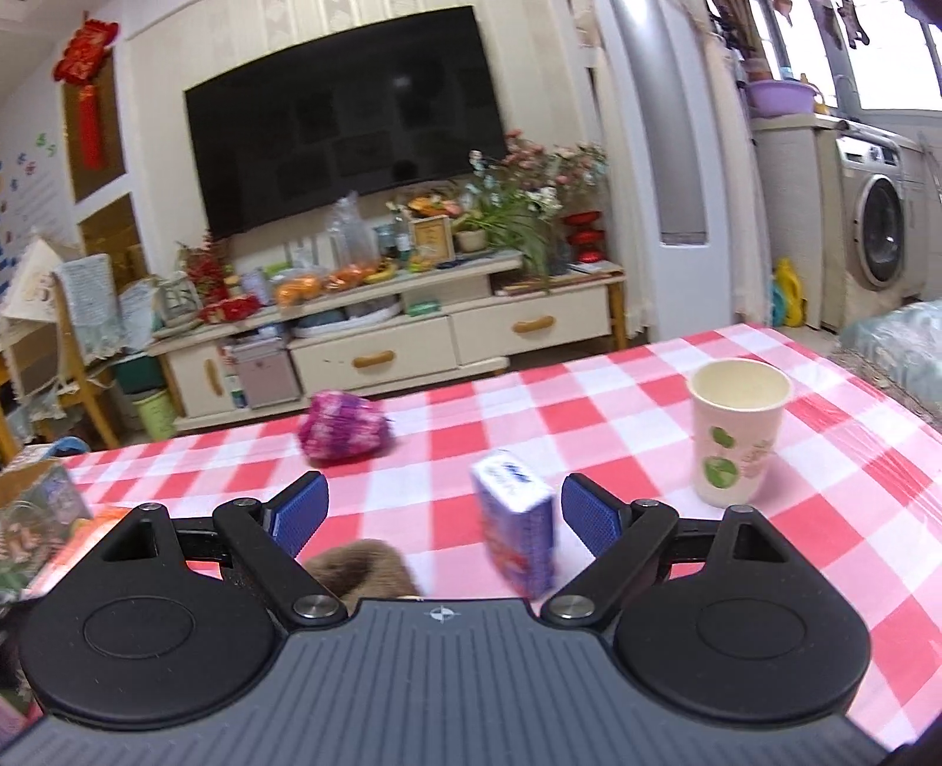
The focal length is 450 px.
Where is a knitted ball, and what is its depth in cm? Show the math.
Pixel: (345, 428)
Edges: (296, 435), (385, 416)
Apparent size = sqrt((385 - 296)^2 + (435 - 416)^2) = 91 px
Real size ≈ 8.8 cm
Depth = focal length * real size / apparent size = 450 * 8.8 / 91 = 43.5 cm
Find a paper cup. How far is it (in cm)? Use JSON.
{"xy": [739, 431], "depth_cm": 22.5}
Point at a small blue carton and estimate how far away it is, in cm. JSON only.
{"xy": [518, 525], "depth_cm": 19.0}
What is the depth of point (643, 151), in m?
1.171
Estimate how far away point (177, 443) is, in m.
0.523
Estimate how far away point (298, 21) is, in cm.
126.6
